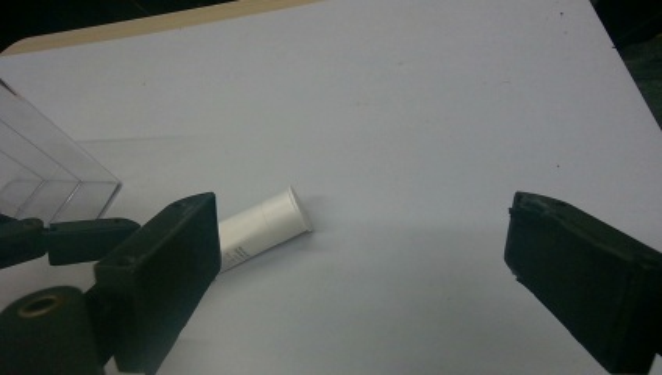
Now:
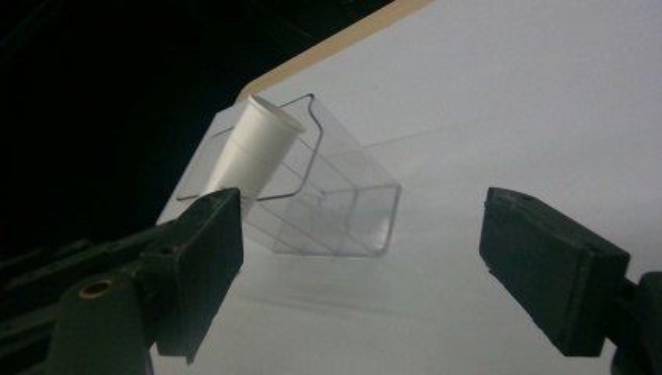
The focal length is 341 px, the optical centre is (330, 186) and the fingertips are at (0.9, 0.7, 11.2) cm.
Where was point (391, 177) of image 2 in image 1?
[111, 174]
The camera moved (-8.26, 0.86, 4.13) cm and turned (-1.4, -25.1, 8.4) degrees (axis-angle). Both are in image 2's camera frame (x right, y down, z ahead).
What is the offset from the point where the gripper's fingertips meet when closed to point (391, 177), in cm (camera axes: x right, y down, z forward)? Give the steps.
In image 1: (111, 174)
Lens distortion: small
Corrected for the turn = (111, 174) rotated by (1.4, 25.1, -8.4) degrees = (284, 185)
Shift in x = 284 - 391 = -107 px
Pixels from centre = 284 - 330 = -46 px
Depth = (focal length · move right - pixels from centre · move ahead) / shift = (341 · (-8.26) - (-46) · 4.13) / (-107) = (-2816.66 - (-189.98)) / (-107) = -2626.68 / (-107) = 24.5 cm
Right of the camera = (x - centre x) · depth / focal length = (391 - 330) · 24.5 / 341 = 4.4 cm
Down from the camera = (y - centre y) · depth / focal length = (177 - 186) · 24.5 / 341 = -0.6 cm
Offset = (right, down, depth) - fingertips = (4.4, -0.6, 24.5) - (0.9, 0.7, 11.2) = (3.5, -1.3, 13.3) cm
Between the fingers? no
